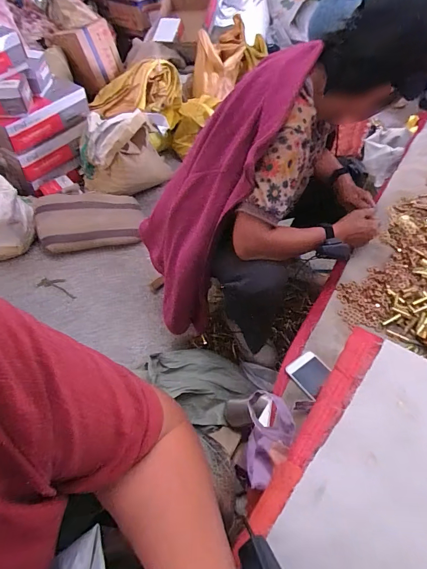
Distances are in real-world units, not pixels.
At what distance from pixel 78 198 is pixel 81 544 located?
1335 millimetres

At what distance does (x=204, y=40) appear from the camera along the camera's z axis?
172.6cm

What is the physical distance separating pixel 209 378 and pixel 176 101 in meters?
1.435

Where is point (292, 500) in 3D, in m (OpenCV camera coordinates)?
(0.076, 0.209, 0.337)

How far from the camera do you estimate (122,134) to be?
1363 mm

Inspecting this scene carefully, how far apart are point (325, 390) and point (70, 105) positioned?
1597mm

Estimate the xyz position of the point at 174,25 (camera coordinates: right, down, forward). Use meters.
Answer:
(-0.225, -1.478, 1.991)

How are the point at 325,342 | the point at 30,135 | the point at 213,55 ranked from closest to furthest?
the point at 325,342 < the point at 30,135 < the point at 213,55

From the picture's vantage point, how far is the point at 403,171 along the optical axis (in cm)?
112.2

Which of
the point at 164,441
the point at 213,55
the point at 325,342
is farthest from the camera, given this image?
the point at 213,55

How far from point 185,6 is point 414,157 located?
166.3cm

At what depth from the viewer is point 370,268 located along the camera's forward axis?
0.821 metres

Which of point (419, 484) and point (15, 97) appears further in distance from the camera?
point (15, 97)

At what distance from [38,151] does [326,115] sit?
1251 millimetres

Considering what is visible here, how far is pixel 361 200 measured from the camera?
3.019 feet

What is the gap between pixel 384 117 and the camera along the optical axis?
2440mm

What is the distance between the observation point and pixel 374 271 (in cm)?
81.5

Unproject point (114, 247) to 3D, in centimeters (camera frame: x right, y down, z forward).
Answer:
(-40.9, -15.3, 144.4)

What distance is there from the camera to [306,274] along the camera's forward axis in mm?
1268

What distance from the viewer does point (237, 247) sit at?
0.737 m

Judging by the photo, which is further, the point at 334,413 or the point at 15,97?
the point at 15,97

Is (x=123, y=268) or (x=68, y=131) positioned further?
(x=68, y=131)

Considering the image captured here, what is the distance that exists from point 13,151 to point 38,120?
16.7 centimetres
